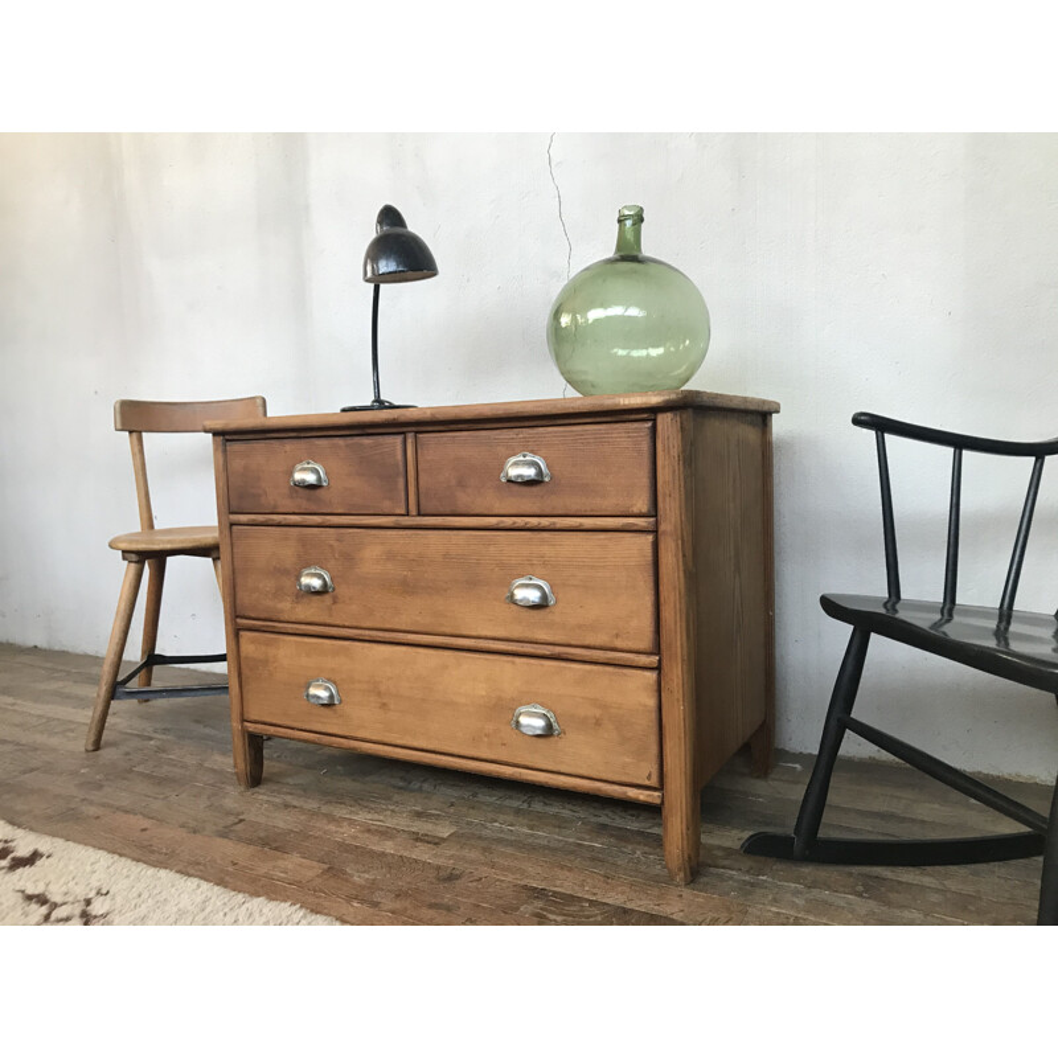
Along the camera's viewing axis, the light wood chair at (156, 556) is 271cm out.
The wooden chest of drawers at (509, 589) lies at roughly 207cm from the camera.
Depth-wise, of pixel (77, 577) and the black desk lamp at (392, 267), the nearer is the black desk lamp at (392, 267).
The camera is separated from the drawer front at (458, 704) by 215cm.
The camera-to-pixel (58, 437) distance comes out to 380cm.
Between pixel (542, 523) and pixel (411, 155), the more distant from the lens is pixel (411, 155).
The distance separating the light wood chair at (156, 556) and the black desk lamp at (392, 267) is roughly 94cm.
